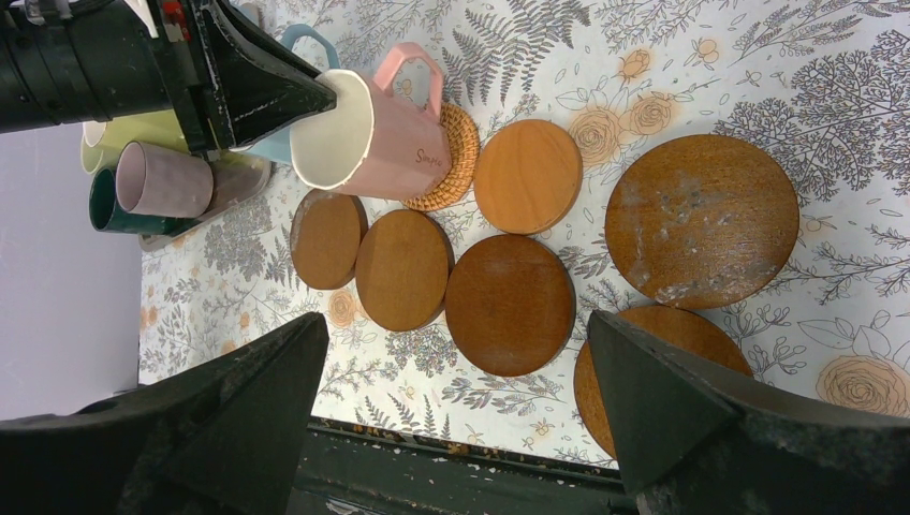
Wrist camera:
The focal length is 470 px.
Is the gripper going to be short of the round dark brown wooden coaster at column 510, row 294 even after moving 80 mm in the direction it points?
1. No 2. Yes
2

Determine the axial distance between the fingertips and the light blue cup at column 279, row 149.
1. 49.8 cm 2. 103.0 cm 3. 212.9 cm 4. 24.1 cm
4

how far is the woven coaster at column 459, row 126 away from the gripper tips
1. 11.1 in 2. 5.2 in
1

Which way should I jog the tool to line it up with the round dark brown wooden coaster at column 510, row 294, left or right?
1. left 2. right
2

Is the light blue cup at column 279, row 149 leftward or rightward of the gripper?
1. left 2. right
1

